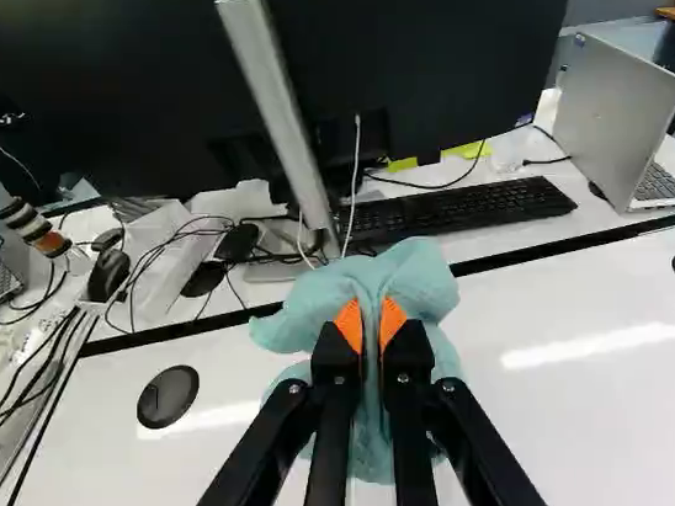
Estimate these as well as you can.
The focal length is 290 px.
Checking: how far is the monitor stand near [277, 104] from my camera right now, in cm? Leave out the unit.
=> 33.1
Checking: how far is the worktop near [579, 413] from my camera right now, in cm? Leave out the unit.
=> 30.2
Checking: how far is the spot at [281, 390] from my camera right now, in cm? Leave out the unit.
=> 12.4
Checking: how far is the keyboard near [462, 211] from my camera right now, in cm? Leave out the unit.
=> 53.1
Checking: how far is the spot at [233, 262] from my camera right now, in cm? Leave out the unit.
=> 58.7
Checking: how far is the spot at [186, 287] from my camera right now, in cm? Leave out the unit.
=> 57.2
